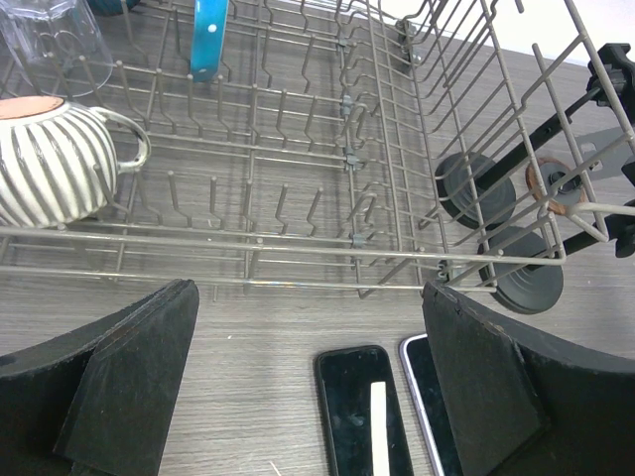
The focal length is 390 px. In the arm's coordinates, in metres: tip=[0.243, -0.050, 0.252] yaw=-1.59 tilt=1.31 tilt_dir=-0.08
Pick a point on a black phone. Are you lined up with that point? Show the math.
Black phone: at (364, 433)
Where the gripper would land, going straight down: (251, 363)
Error right in the picture ≈ 0.104 m
Error up in the picture ≈ -0.060 m
Picture right, in the arm's axes = (cos(yaw), sin(yaw)) = (cos(-1.59), sin(-1.59)) = (-0.019, -1.000)
Picture up, in the arm's axes = (-sin(yaw), cos(yaw)) = (1.000, -0.019)
Move = error right × picture right + error up × picture up = 0.104 × (-0.019, -1.000) + (-0.060) × (1.000, -0.019) = (-0.062, -0.103) m
New position = tip + move = (0.243, -0.050) + (-0.062, -0.103) = (0.181, -0.153) m
Length of the move = √((-0.062)² + (-0.103)²) = 0.120 m
Lined up (within 0.02 m)? 0.120 ≥ 0.02, so no
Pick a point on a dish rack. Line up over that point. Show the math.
Dish rack: at (288, 176)
Where the gripper would land, going straight down: (251, 363)
Error right in the picture ≈ 0.027 m
Error up in the picture ≈ 0.206 m
Picture right, in the arm's axes = (cos(yaw), sin(yaw)) = (cos(-1.59), sin(-1.59)) = (-0.019, -1.000)
Picture up, in the arm's axes = (-sin(yaw), cos(yaw)) = (1.000, -0.019)
Move = error right × picture right + error up × picture up = 0.027 × (-0.019, -1.000) + 0.206 × (1.000, -0.019) = (0.205, -0.031) m
New position = tip + move = (0.243, -0.050) + (0.205, -0.031) = (0.448, -0.081) m
Length of the move = √(0.205² + (-0.031)²) = 0.207 m
Already lined up (within 0.02 m)? 0.207 ≥ 0.02, so no
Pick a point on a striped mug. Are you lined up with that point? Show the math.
Striped mug: at (54, 138)
Where the gripper would land, going straight down: (251, 363)
Error right in the picture ≈ -0.151 m
Error up in the picture ≈ 0.124 m
Picture right, in the arm's axes = (cos(yaw), sin(yaw)) = (cos(-1.59), sin(-1.59)) = (-0.019, -1.000)
Picture up, in the arm's axes = (-sin(yaw), cos(yaw)) = (1.000, -0.019)
Move = error right × picture right + error up × picture up = -0.151 × (-0.019, -1.000) + 0.124 × (1.000, -0.019) = (0.127, 0.149) m
New position = tip + move = (0.243, -0.050) + (0.127, 0.149) = (0.370, 0.099) m
Length of the move = √(0.127² + 0.149²) = 0.196 m
Lined up (within 0.02 m)? 0.196 ≥ 0.02, so no
